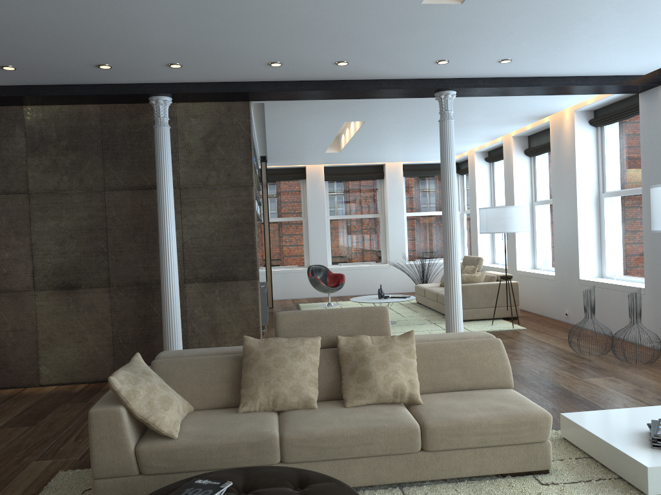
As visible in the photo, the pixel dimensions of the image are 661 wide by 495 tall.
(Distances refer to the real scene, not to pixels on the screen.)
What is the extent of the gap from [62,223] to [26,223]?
35 centimetres

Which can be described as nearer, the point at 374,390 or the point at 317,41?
the point at 374,390

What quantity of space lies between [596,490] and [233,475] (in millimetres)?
1934

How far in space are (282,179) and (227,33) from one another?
881cm

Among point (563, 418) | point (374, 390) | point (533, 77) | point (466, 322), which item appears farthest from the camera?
point (466, 322)

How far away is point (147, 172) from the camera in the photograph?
5.99 m

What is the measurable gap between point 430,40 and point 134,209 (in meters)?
3.41

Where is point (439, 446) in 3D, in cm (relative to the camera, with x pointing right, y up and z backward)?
(61, -112, -320)

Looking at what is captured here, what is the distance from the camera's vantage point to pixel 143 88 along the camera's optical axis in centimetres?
555

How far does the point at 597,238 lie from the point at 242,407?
20.5 feet

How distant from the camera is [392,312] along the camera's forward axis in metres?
10.1

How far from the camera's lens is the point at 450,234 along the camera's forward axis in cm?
603

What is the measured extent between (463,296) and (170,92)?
5273 mm

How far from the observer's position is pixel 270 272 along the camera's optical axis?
37.7 feet

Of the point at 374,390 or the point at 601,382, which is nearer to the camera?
the point at 374,390

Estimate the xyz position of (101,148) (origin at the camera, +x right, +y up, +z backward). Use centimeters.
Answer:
(-238, 103, -594)

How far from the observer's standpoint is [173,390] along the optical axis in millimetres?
3404

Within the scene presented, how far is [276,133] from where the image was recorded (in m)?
8.63

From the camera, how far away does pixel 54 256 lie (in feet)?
19.4

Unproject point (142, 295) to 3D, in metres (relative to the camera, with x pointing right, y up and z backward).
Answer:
(-1.98, -0.51, -6.02)

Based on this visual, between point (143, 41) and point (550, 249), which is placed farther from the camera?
point (550, 249)

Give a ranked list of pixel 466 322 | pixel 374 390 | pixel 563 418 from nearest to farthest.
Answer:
1. pixel 374 390
2. pixel 563 418
3. pixel 466 322

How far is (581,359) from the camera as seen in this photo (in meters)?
6.08
